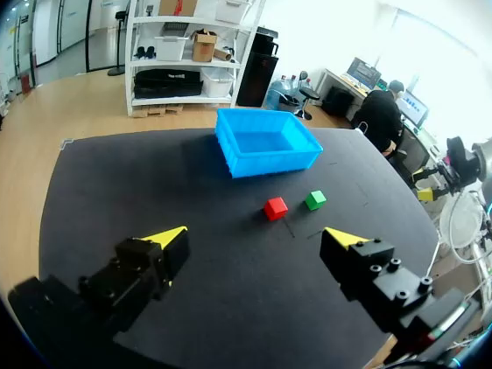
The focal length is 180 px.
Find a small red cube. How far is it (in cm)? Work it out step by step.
Location: (276, 209)
Edge pixels: (265, 212), (285, 204)
Span in the image = √((285 - 265)² + (212 - 204)²) = 22 px
True span ≈ 4.0 cm
Distance from the camera = focal length · true span / span in the image = 180 · 4.0 / 22 = 32.7 cm
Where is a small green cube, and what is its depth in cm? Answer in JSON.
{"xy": [314, 200], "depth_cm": 36.4}
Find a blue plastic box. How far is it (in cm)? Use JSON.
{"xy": [260, 141], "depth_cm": 49.1}
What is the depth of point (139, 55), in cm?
118.4
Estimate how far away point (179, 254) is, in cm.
8.9
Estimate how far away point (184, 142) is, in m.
0.413
